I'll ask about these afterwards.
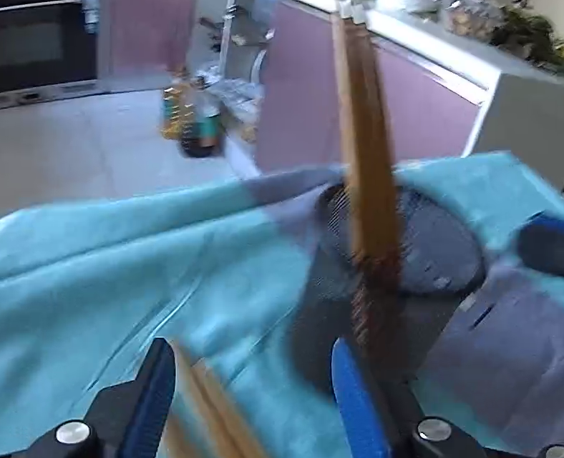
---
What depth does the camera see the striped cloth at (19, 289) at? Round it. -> 22 cm
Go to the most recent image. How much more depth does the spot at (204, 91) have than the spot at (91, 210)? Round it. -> 147 cm
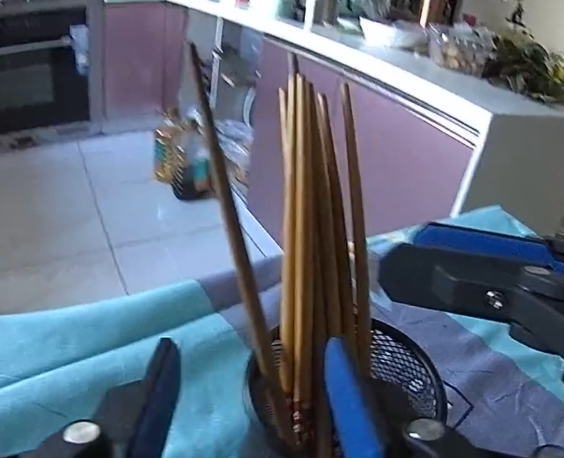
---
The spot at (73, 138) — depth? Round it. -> 221 cm
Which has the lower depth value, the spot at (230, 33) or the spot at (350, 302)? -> The spot at (350, 302)
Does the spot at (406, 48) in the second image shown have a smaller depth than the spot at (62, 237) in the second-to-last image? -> No
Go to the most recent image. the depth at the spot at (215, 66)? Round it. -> 177 cm
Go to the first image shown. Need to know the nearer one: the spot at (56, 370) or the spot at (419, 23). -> The spot at (56, 370)
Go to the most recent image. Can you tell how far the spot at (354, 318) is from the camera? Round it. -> 20 cm
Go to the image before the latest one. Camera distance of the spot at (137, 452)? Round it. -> 7 cm
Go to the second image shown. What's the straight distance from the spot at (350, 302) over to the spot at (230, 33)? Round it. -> 164 cm
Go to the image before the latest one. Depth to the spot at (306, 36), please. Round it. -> 121 cm
